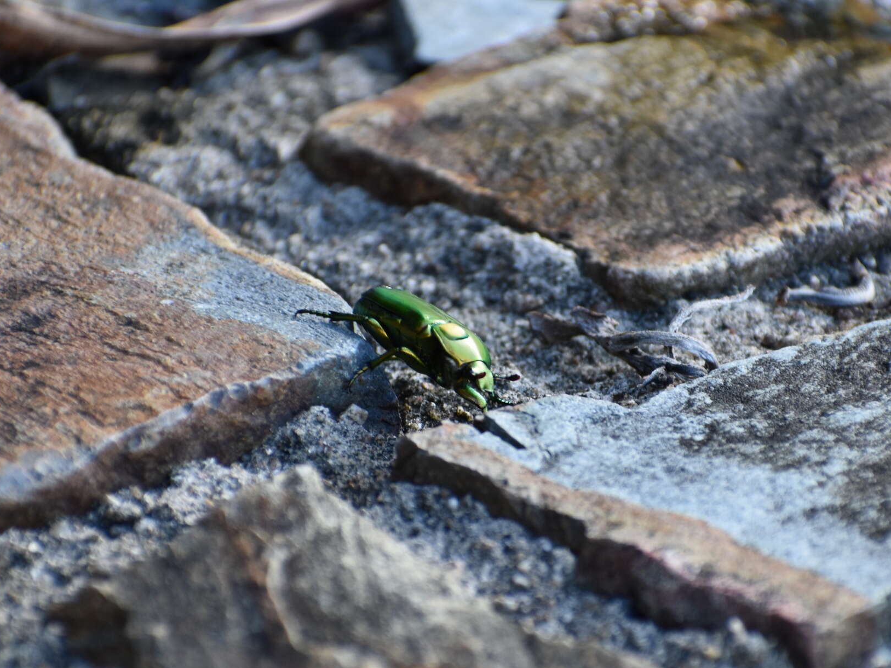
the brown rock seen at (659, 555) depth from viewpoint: 6.7 in.
